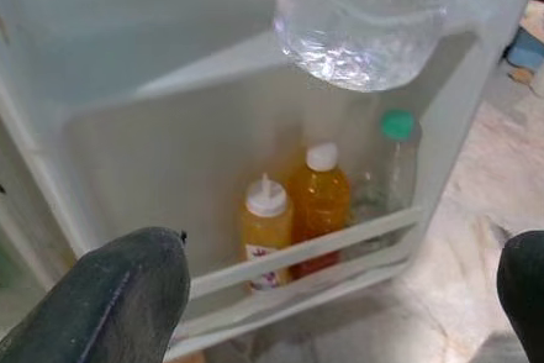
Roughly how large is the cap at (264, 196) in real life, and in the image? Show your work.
True size ≈ 4.0 cm
Endpoints: (251, 183), (280, 212)
Size in pixels = √((280 - 251)² + (212 - 183)²) = 41 px
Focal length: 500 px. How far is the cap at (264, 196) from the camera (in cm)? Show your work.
Depth = focal length × true size / size in pixels = 500 × 4.0 / 41 = 48.8 cm
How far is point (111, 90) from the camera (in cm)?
30.3
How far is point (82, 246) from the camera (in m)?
0.363
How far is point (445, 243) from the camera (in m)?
1.062
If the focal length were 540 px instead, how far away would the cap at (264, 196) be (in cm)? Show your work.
Depth = focal length × true size / size in pixels = 540 × 4.0 / 41 = 52.7 cm
